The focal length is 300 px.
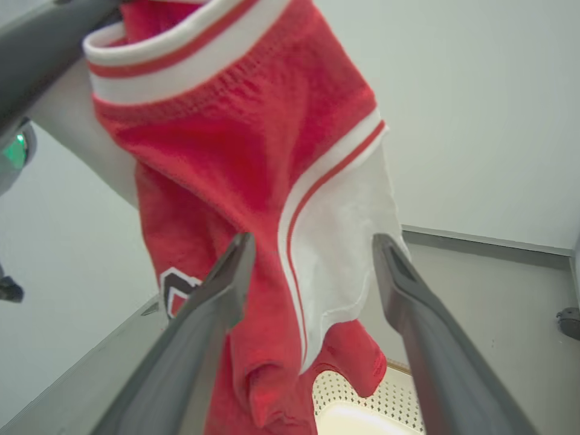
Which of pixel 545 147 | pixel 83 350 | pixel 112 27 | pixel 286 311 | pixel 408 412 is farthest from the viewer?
pixel 83 350

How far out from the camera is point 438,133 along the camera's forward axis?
0.674 meters

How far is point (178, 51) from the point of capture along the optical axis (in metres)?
0.096

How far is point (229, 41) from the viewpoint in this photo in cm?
10.1

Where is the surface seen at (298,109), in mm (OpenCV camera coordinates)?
(3, -45, 123)

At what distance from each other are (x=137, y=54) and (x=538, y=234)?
2.824 ft

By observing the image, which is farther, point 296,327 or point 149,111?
point 296,327

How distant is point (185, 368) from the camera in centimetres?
6.4

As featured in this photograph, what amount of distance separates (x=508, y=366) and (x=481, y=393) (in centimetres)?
66.8

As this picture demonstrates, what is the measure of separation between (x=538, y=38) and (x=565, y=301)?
55.3cm

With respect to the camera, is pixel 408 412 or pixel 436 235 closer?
pixel 408 412

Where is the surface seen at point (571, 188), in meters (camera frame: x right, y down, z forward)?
(0.592, -0.060, 0.585)

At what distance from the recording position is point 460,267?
772 mm

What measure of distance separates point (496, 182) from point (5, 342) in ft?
3.547

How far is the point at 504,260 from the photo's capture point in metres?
0.757

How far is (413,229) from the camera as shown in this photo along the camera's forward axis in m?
0.845

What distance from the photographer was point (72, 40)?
0.318 feet
